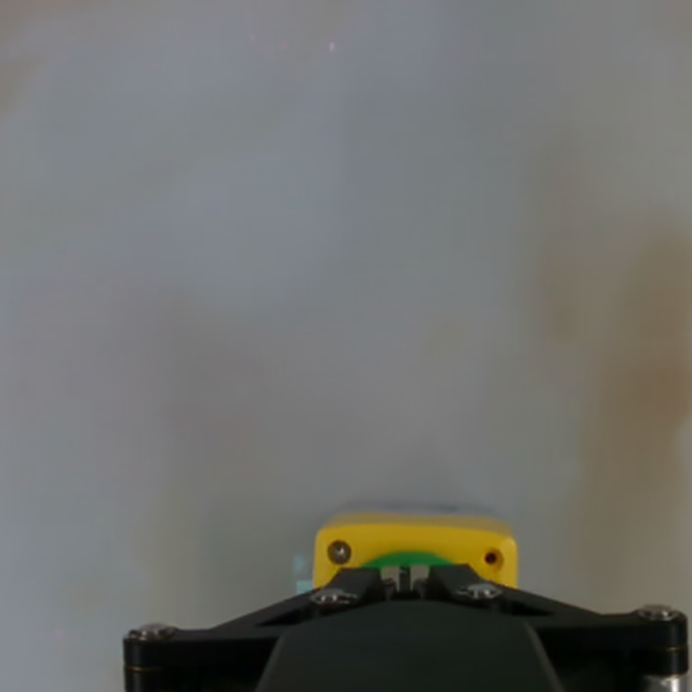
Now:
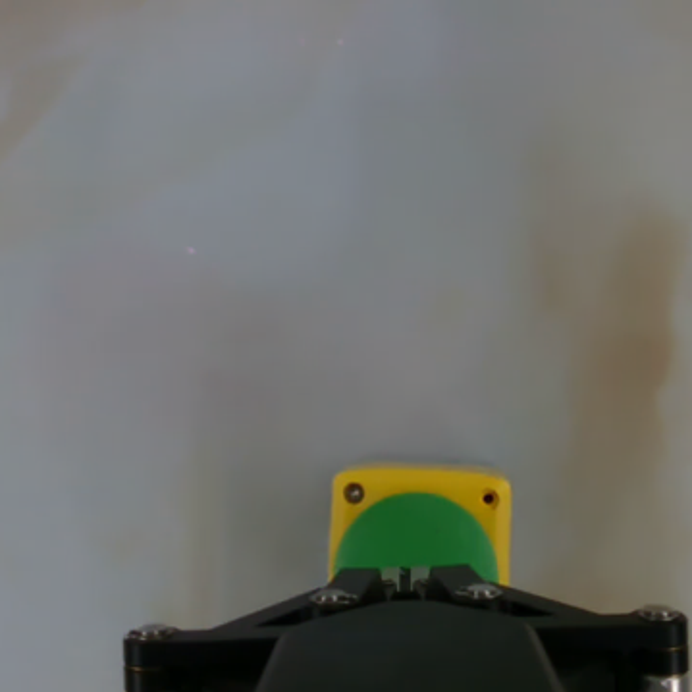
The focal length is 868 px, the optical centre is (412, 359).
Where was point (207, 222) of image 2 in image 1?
[184, 237]
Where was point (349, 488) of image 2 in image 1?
[334, 546]
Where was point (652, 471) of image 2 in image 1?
[668, 512]
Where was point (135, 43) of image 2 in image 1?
[107, 40]
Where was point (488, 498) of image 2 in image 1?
[491, 557]
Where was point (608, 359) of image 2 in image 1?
[621, 390]
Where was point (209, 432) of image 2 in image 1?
[185, 467]
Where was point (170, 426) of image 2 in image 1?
[143, 460]
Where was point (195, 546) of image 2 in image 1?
[170, 591]
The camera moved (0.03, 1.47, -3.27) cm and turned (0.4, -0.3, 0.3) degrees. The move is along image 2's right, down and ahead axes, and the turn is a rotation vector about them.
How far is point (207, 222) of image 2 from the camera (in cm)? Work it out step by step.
In image 1: (184, 237)
Lens distortion: small
With the camera's turn undone = (184, 237) rotated by (-0.4, 0.3, -0.3) degrees = (188, 245)
Shift in y = 245 - 222 = 23 px
Pixels from centre = 245 - 359 = -114 px
Depth = (focal length · move down - pixels from centre · move ahead) / shift = (868 · 1.47 - (-114) · (-3.27)) / 23 = (1275.96 - 372.78) / 23 = 903.18 / 23 = 39.3 cm
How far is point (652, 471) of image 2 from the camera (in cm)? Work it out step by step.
In image 1: (668, 512)
Lens distortion: small
With the camera's turn undone = (668, 512) rotated by (-0.4, 0.3, -0.3) degrees = (674, 517)
Shift in y = 517 - 471 = 46 px
Pixels from centre = 517 - 359 = 158 px
Depth = (focal length · move down - pixels from centre · move ahead) / shift = (868 · 1.47 - 158 · (-3.27)) / 46 = (1275.96 - (-516.66)) / 46 = 1792.62 / 46 = 39.0 cm
